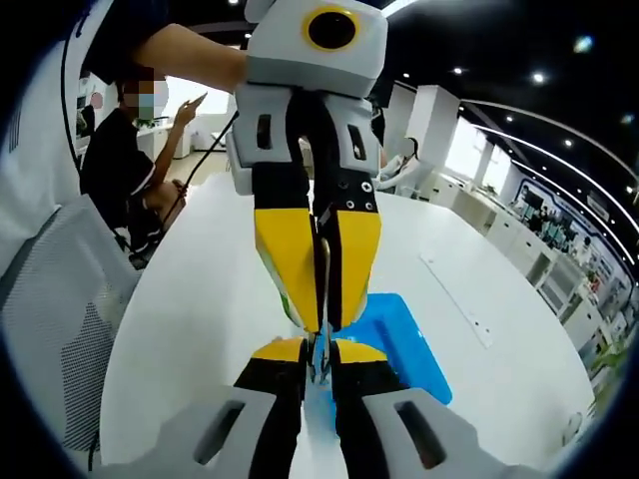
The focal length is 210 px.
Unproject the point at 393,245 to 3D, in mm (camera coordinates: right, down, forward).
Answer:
(180, 4, 502)

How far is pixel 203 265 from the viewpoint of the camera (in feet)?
0.985

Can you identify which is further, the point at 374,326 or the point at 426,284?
the point at 426,284

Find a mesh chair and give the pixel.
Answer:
(59, 319)

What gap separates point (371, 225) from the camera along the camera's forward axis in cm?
8.7

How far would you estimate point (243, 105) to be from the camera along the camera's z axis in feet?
0.282

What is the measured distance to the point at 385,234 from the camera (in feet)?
1.784

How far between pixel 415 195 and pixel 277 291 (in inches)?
90.25

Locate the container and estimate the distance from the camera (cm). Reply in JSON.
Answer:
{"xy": [401, 342], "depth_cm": 24.2}

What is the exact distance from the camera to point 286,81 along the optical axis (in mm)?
91

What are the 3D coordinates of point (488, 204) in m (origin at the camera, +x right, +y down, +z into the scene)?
(2.458, -0.592, 2.341)

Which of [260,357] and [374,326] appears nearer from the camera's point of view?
[260,357]

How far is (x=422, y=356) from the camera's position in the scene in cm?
20.3

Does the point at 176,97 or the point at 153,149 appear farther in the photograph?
the point at 176,97

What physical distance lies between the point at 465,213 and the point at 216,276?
338.8cm

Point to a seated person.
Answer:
(113,161)

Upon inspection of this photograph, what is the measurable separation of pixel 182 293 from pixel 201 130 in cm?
464.6

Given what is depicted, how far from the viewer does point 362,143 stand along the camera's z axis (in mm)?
101

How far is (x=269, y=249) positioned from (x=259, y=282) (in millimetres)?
250

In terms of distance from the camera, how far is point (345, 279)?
0.260ft
